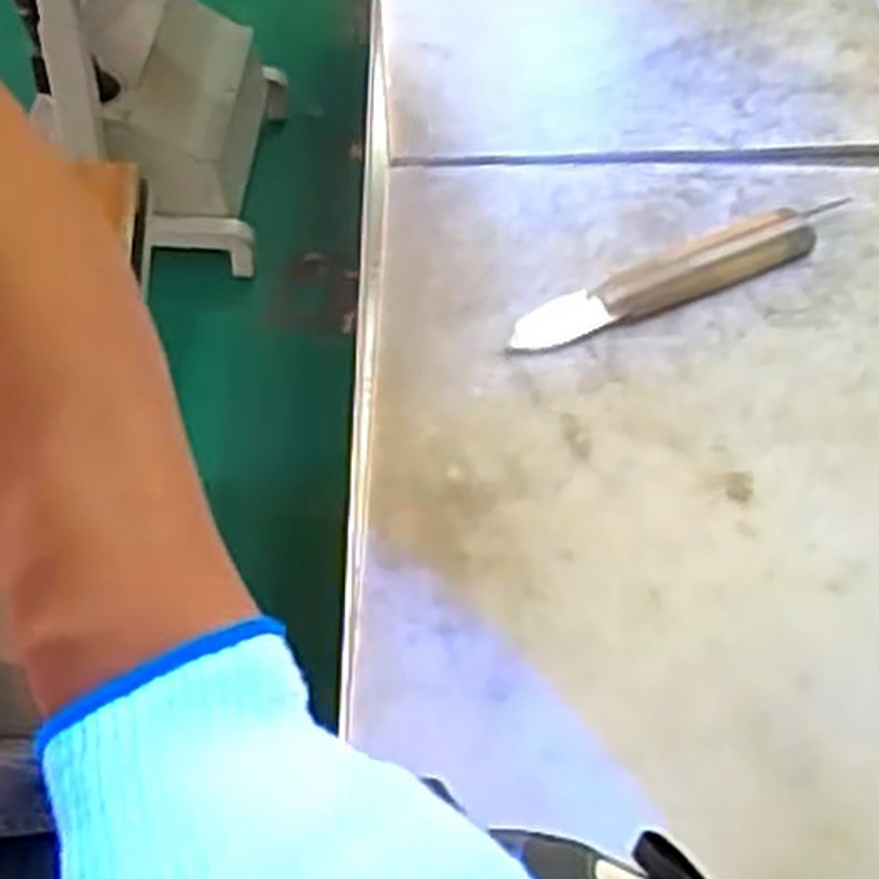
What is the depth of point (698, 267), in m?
0.60
